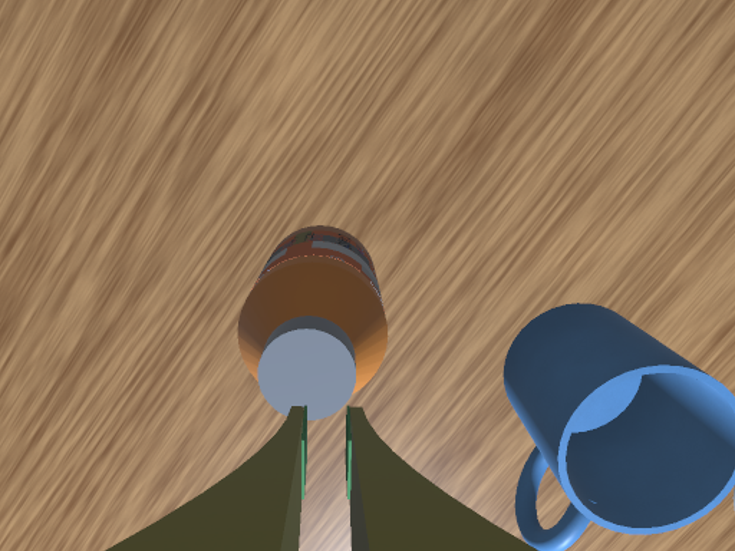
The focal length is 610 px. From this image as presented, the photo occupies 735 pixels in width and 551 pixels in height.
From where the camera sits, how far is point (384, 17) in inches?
10.72

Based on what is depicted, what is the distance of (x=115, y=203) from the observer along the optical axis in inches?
11.27

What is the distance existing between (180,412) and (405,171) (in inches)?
6.68

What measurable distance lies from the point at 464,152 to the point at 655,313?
12.7 centimetres

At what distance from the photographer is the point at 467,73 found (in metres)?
0.280

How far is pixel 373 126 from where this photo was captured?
0.283m

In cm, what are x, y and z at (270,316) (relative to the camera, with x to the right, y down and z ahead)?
(-3.2, 1.4, 20.0)

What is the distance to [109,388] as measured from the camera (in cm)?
30.8

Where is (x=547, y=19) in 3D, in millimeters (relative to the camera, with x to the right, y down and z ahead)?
(80, -114, 276)

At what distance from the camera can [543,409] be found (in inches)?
10.04

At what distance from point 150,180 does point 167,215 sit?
18mm

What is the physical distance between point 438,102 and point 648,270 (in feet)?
0.434

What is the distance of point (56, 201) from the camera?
0.285 m

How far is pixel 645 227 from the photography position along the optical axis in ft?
0.984
